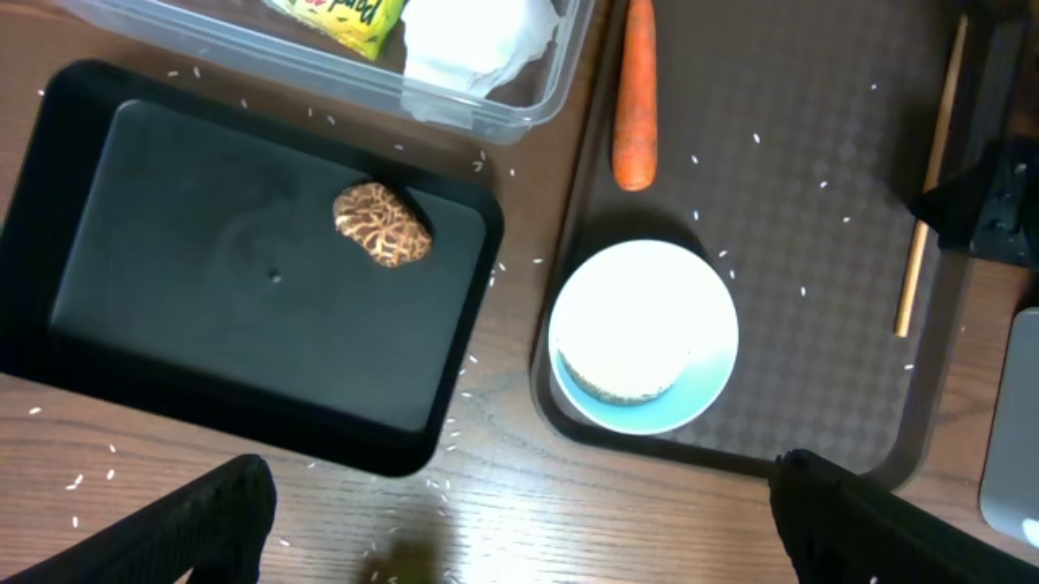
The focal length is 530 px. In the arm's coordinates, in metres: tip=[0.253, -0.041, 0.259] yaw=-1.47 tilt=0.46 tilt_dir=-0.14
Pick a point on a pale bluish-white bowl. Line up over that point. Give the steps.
Pale bluish-white bowl: pixel (655, 416)
Where the gripper would land: (475, 336)
Gap right in the image ≈ 0.114 m
Gap up in the image ≈ -0.048 m
Image right, in the arm's axes = (cos(yaw), sin(yaw)) = (cos(-1.47), sin(-1.47)) = (0.101, -0.995)
Image up, in the arm's axes = (-sin(yaw), cos(yaw)) = (0.995, 0.101)
Move = gap right × image right + gap up × image up = 0.114 × (0.101, -0.995) + (-0.048) × (0.995, 0.101) = (-0.036, -0.118) m
Target = tip + move = (0.253, -0.041) + (-0.036, -0.118) = (0.217, -0.159) m
Distance to move = √((-0.036)² + (-0.118)²) = 0.123 m
Lined up before the move (within 0.02 m)? 0.123 ≥ 0.02, so no
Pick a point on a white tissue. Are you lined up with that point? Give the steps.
White tissue: pixel (474, 39)
Where the gripper would land: (475, 336)
Gap right in the image ≈ -0.004 m
Gap up in the image ≈ 0.189 m
Image right, in the arm's axes = (cos(yaw), sin(yaw)) = (cos(-1.47), sin(-1.47)) = (0.101, -0.995)
Image up, in the arm's axes = (-sin(yaw), cos(yaw)) = (0.995, 0.101)
Move = gap right × image right + gap up × image up = -0.004 × (0.101, -0.995) + 0.189 × (0.995, 0.101) = (0.188, 0.023) m
Target = tip + move = (0.253, -0.041) + (0.188, 0.023) = (0.441, -0.018) m
Distance to move = √(0.188² + 0.023²) = 0.189 m
Lined up (within 0.02 m)? 0.189 ≥ 0.02, so no
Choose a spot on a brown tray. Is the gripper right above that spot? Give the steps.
Brown tray: pixel (773, 65)
Where the gripper would land: (475, 336)
Gap right in the image ≈ 0.209 m
Gap up in the image ≈ 0.194 m
Image right, in the arm's axes = (cos(yaw), sin(yaw)) = (cos(-1.47), sin(-1.47)) = (0.101, -0.995)
Image up, in the arm's axes = (-sin(yaw), cos(yaw)) = (0.995, 0.101)
Move = gap right × image right + gap up × image up = 0.209 × (0.101, -0.995) + 0.194 × (0.995, 0.101) = (0.214, -0.188) m
Target = tip + move = (0.253, -0.041) + (0.214, -0.188) = (0.467, -0.229) m
Distance to move = √(0.214² + (-0.188)²) = 0.285 m
Lined up (within 0.02 m)? 0.285 ≥ 0.02, so no
